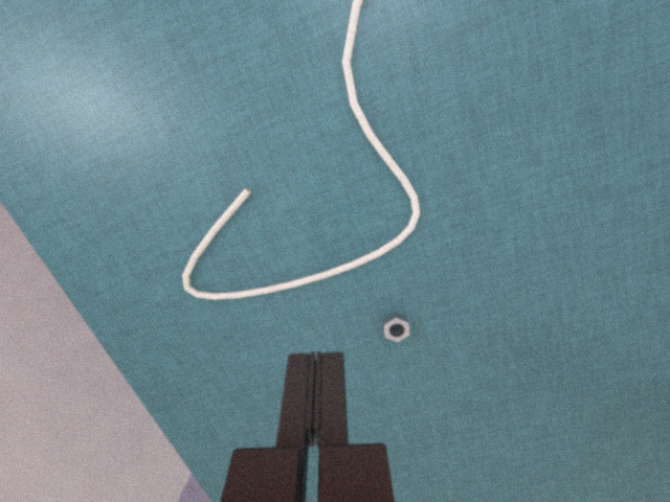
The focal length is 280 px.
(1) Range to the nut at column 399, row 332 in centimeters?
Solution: 22.7 cm, roughly.
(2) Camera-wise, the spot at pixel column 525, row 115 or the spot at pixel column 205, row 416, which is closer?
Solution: It's the spot at pixel column 525, row 115.
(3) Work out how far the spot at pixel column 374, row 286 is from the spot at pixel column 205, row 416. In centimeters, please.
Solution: The distance is about 21.1 cm.
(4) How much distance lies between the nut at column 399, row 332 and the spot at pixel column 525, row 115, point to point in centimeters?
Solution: I'd say 17.4 cm.
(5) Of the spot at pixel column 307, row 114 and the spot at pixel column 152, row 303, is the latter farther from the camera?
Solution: Yep
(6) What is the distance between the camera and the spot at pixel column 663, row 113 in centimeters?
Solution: I'd say 17.6 cm.
